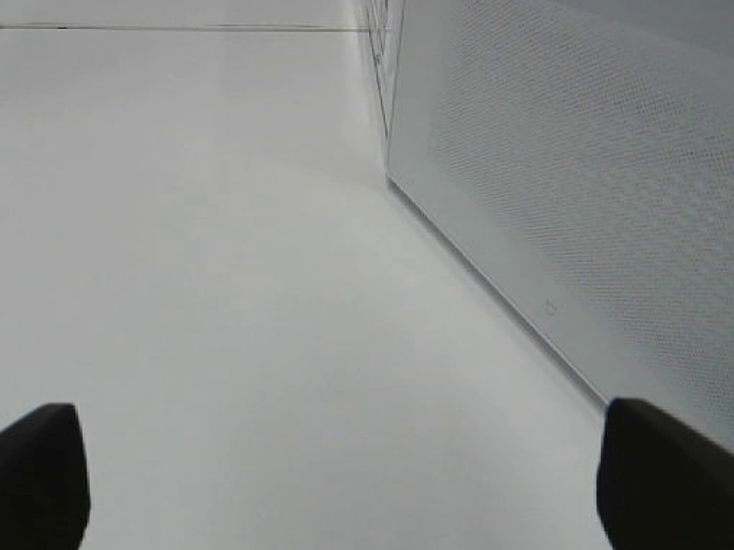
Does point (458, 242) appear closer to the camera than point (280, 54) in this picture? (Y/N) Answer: Y
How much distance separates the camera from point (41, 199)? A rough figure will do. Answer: 517 millimeters
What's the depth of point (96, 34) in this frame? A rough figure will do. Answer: 673 millimeters
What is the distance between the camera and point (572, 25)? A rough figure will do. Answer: 335 millimeters
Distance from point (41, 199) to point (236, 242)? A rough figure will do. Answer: 152 millimeters
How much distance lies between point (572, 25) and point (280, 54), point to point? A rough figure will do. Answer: 379 millimeters
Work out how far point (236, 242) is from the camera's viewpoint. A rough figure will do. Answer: 495 millimeters
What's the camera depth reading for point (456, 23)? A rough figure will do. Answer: 409 millimeters
